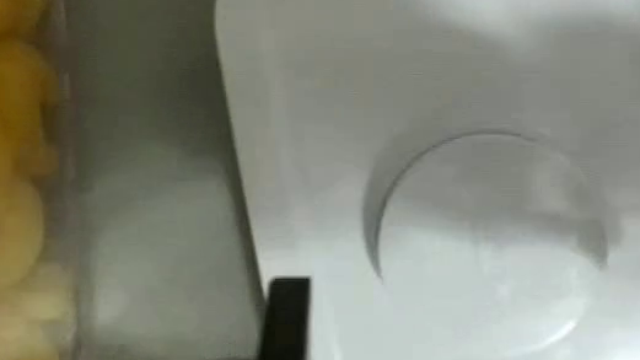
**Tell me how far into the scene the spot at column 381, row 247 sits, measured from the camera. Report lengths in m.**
0.240 m

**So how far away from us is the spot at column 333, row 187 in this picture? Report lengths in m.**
0.239 m

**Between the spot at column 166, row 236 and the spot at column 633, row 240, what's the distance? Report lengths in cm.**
12.5 cm

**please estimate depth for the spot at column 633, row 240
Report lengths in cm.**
23.5 cm

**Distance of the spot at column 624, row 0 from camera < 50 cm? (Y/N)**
Y

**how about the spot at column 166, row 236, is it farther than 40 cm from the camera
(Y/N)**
N

